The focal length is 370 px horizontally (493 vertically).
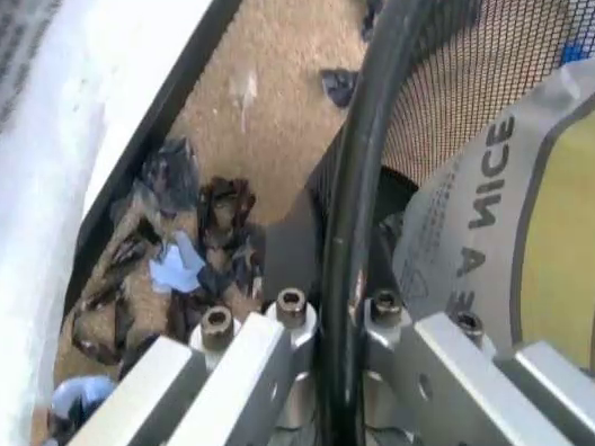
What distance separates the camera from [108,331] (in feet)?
1.242

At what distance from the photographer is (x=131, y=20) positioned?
0.220 meters

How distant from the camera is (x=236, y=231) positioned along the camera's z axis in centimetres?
41.9

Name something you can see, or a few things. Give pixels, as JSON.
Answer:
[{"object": "mesh", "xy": [446, 86]}]

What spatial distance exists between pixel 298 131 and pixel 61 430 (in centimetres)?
34.6

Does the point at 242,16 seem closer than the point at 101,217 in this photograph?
No

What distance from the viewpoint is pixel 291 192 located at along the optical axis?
1.442ft

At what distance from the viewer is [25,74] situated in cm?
16.3

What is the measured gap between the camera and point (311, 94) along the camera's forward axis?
46.9cm

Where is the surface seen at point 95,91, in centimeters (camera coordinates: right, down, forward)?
(-11.6, -5.7, 20.4)

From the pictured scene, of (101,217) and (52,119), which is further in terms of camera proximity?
(101,217)

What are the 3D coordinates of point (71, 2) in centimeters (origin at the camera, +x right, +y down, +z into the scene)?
(-11.7, -8.6, 18.3)

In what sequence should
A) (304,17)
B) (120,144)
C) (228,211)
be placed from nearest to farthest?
1. (120,144)
2. (228,211)
3. (304,17)

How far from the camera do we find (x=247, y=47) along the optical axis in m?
0.470

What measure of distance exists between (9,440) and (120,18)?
0.176m

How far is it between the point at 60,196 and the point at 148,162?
0.731ft

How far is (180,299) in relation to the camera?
38.9cm

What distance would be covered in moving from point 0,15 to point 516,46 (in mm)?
582
